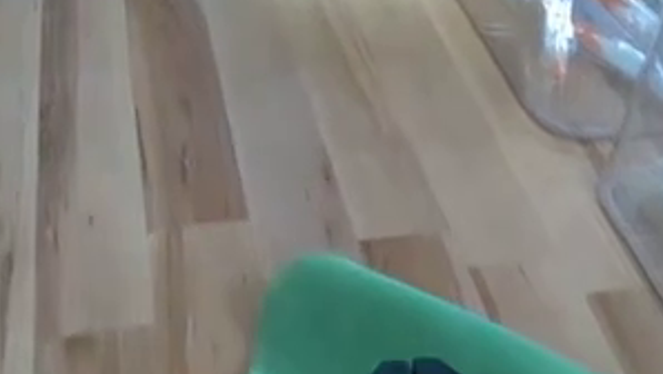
Using depth, how far is the surface at x=606, y=308 from the surface at x=363, y=152, in centimeters? Answer in a sentence.
Measured in 3D, the distance from the surface at x=606, y=308 to the surface at x=363, y=152 is 13.3 cm.
Distance of the surface at x=606, y=308 from the lens, in centimeters? Answer in a sentence.
The distance between the lens and the surface at x=606, y=308 is 30.0 cm.
Does the surface at x=332, y=67 fall at a range of less than 26 cm from the camera?
No
How far is the surface at x=363, y=152 from me, looking through this camera, in centimeters? Answer in a sentence.
Seen from the camera, the surface at x=363, y=152 lies at a depth of 35.3 cm.
what's the real distance the surface at x=332, y=67 to the surface at x=179, y=230
(in centimeters) Answer in a sentence.
As the crow flies, the surface at x=332, y=67 to the surface at x=179, y=230 is 14.0 cm.
Which lies at the greater depth: the surface at x=350, y=210 or the surface at x=354, y=274? Answer in a sentence.
Of the surface at x=350, y=210 and the surface at x=354, y=274, the one with the larger depth is the surface at x=350, y=210.
